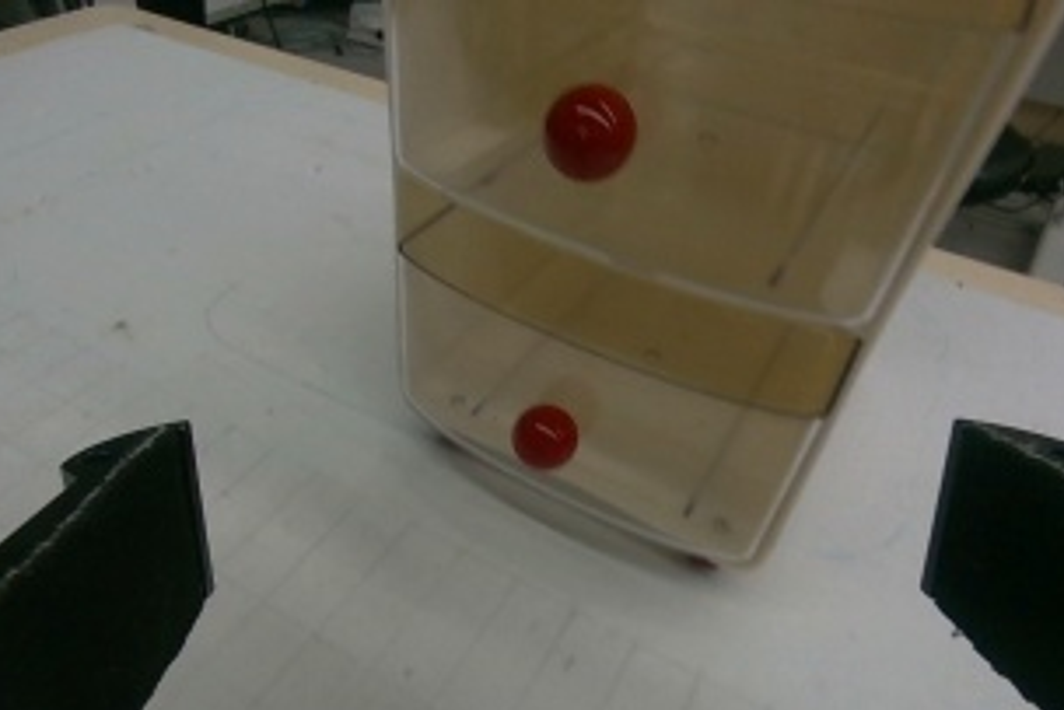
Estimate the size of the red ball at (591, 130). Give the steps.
Physical size: about 1.8 cm
Edges: (591, 85), (591, 180)
Size in pixels = 180 - 85 = 95 px
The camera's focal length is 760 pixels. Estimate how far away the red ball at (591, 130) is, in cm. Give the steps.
Distance = focal length * physical size / size in pixels = 760 * 1.8 / 95 = 14.4 cm
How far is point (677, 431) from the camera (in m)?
0.19
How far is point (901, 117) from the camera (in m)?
0.13
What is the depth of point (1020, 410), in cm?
29.6
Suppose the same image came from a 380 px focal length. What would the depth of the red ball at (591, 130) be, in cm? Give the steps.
Distance = focal length * physical size / size in pixels = 380 * 1.8 / 95 = 7.2 cm
